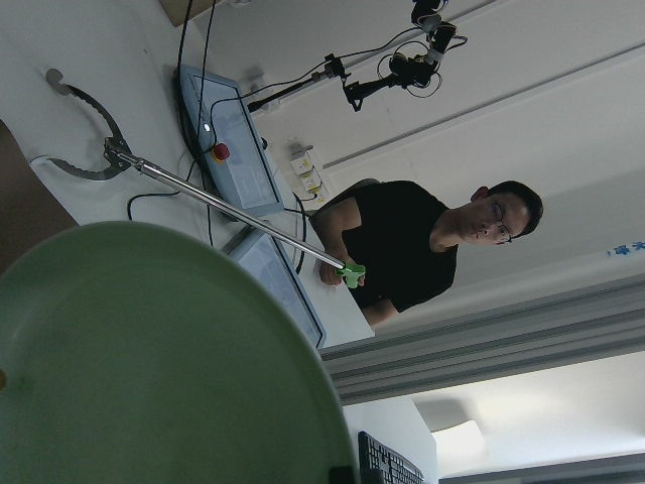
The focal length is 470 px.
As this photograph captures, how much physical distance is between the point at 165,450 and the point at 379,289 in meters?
1.446

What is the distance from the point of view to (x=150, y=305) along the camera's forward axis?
207 millimetres

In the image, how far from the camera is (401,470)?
1266mm

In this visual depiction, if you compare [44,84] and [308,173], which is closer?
[44,84]

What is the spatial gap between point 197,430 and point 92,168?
511 millimetres

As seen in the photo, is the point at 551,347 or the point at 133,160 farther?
the point at 133,160

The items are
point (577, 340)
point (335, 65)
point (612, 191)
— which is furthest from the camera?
point (612, 191)

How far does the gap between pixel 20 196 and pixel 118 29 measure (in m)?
0.483

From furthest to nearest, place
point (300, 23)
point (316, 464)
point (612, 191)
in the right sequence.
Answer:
point (612, 191), point (300, 23), point (316, 464)

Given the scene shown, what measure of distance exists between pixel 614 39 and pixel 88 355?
2448 mm

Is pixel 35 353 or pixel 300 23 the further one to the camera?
pixel 300 23

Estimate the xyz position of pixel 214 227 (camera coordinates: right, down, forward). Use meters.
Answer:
(-0.194, -0.030, 0.836)

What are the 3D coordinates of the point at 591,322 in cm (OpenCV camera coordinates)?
(22.3, 6.5, 38.8)

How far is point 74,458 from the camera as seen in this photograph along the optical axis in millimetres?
210

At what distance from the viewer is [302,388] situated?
19.0cm

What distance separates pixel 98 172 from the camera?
596 millimetres

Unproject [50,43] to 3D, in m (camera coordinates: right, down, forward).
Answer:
(-0.359, -0.265, 0.616)

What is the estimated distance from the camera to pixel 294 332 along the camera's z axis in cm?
18.8

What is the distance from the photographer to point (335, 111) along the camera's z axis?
7.694ft

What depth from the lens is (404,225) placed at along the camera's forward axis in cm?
156.2

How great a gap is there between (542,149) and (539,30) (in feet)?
1.864

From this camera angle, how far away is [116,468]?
210 millimetres

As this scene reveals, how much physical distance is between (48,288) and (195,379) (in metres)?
0.076
